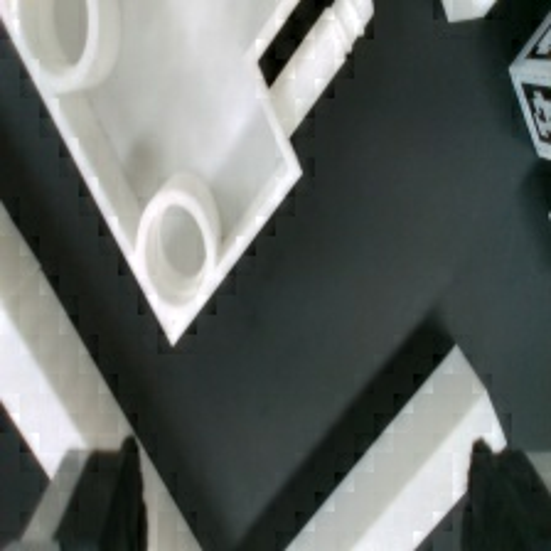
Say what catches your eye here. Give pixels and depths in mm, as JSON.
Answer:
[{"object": "tagged cube", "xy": [532, 99], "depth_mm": 173}]

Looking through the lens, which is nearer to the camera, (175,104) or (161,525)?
(175,104)

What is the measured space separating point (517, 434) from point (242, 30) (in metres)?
0.190

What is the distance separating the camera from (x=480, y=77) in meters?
0.182

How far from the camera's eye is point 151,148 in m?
0.181

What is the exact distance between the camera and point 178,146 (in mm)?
181

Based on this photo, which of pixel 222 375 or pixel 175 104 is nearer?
pixel 175 104

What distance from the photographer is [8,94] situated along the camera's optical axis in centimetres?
17.6

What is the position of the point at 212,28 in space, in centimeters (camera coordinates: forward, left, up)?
(17.3, 3.0, 6.1)

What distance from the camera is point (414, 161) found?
0.616 ft

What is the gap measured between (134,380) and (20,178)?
75 mm

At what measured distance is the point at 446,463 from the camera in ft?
0.590

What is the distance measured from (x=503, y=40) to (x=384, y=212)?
0.224 feet

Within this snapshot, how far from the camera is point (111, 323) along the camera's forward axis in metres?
0.198

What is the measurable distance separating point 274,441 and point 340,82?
0.111 m

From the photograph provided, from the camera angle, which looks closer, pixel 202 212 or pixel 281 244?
pixel 202 212

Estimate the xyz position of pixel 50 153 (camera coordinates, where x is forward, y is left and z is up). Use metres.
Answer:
(0.182, 0.107, 0.031)

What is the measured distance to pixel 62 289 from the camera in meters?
0.194
